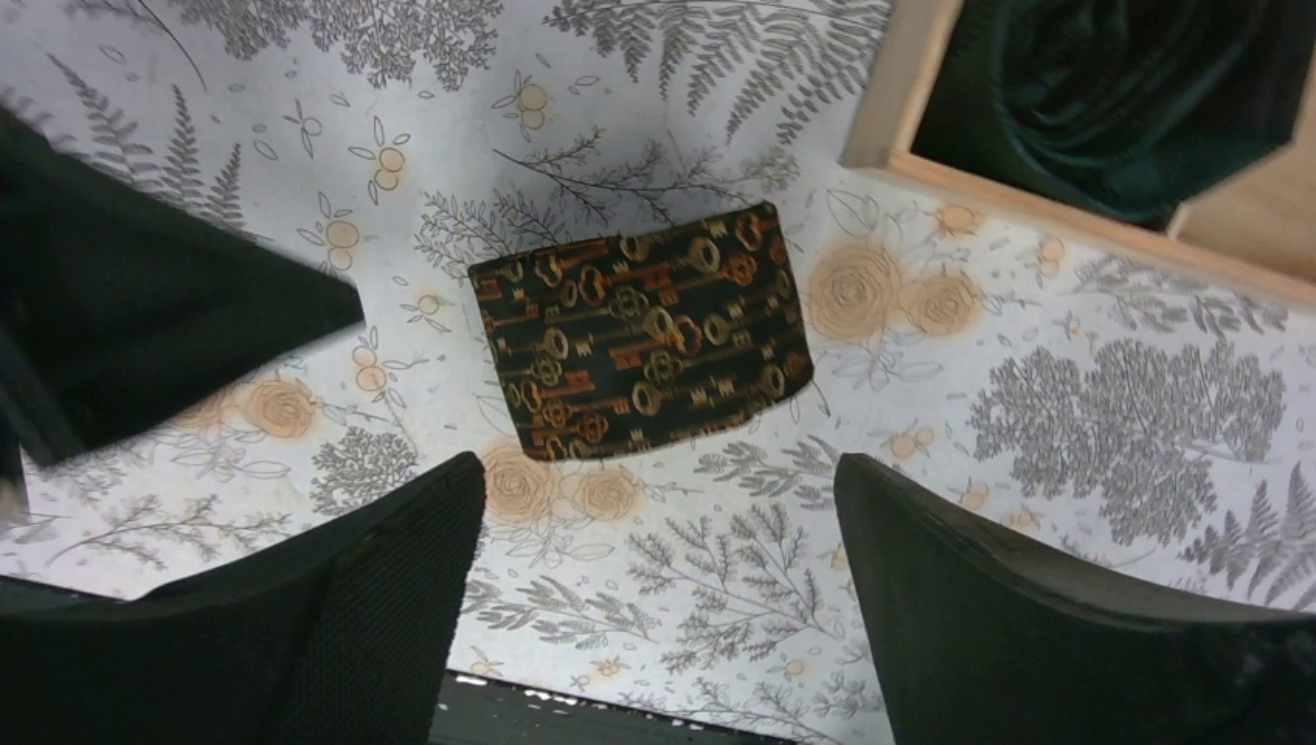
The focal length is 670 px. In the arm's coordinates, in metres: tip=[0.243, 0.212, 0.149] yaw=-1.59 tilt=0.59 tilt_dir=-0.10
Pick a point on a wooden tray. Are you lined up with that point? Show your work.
Wooden tray: pixel (1240, 236)
Spot straight below the gripper: (652, 374)
Gap right in the picture ≈ 0.257 m
Gap up in the picture ≈ 0.036 m
Picture right, in the arm's axes = (cos(yaw), sin(yaw)) = (cos(-1.59), sin(-1.59)) = (-0.019, -1.000)
Picture up, in the arm's axes = (-sin(yaw), cos(yaw)) = (1.000, -0.019)
Move = gap right × picture right + gap up × picture up = 0.257 × (-0.019, -1.000) + 0.036 × (1.000, -0.019) = (0.031, -0.258) m
Target = tip + move = (0.243, 0.212) + (0.031, -0.258) = (0.274, -0.046) m
Length of the move = √(0.031² + (-0.258)²) = 0.260 m
Lined up (within 0.02 m)? 0.260 ≥ 0.02, so no
